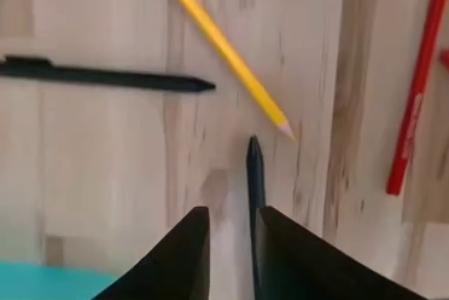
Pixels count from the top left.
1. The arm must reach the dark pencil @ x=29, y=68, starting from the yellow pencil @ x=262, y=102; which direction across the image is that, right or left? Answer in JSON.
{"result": "left"}
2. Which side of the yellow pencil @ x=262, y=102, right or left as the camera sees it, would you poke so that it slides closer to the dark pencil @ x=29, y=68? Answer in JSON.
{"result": "right"}
